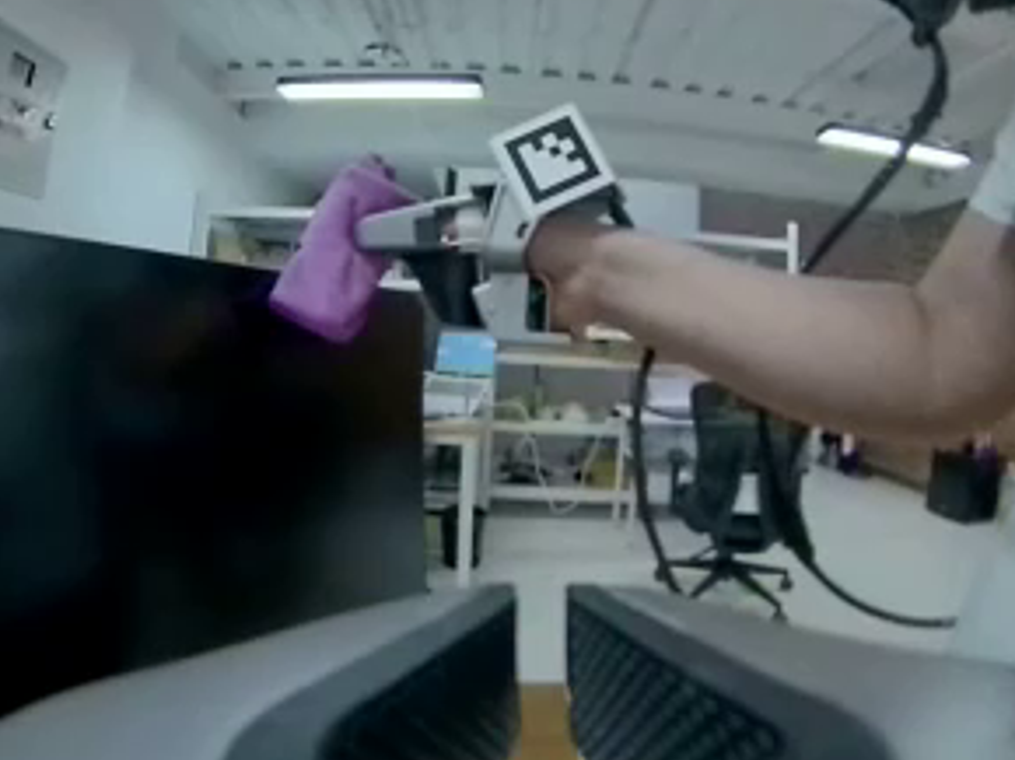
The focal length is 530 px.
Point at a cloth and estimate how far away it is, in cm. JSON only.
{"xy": [327, 250], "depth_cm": 37.6}
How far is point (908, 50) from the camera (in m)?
2.285
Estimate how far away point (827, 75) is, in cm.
269.6
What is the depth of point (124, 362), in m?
0.239
